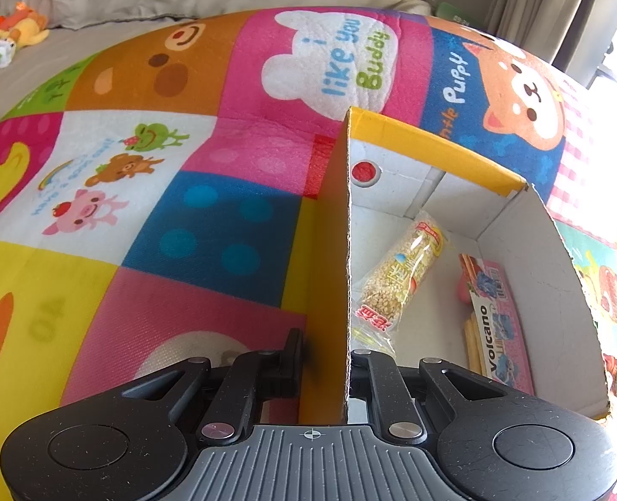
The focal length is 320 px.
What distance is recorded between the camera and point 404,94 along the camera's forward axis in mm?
280

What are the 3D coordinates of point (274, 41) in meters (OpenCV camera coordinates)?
(-0.035, -0.210, 0.266)

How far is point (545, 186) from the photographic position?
30.7cm

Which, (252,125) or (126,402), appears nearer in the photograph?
(126,402)

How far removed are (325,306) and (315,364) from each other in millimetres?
24

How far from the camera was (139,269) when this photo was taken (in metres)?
0.166

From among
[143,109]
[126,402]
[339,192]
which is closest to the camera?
[126,402]

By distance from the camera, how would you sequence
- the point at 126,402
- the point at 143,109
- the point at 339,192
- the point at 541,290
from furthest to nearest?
1. the point at 143,109
2. the point at 541,290
3. the point at 339,192
4. the point at 126,402

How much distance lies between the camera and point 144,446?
49 mm

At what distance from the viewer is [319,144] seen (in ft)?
0.942

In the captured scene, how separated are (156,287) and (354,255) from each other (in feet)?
0.421

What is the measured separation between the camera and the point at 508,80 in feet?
0.907

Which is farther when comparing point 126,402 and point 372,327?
point 372,327

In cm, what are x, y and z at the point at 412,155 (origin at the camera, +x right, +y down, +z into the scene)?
(7.2, -6.7, 20.4)

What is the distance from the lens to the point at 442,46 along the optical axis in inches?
10.80

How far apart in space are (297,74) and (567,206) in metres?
0.372

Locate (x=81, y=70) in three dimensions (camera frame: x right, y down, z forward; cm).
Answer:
(-27.9, -22.4, 26.7)

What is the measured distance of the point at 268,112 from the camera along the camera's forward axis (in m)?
0.288

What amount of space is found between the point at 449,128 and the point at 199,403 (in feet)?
1.067

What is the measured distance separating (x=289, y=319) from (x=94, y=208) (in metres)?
0.165

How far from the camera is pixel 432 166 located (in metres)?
0.210

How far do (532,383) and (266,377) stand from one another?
0.180 m

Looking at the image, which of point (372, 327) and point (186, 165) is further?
point (186, 165)
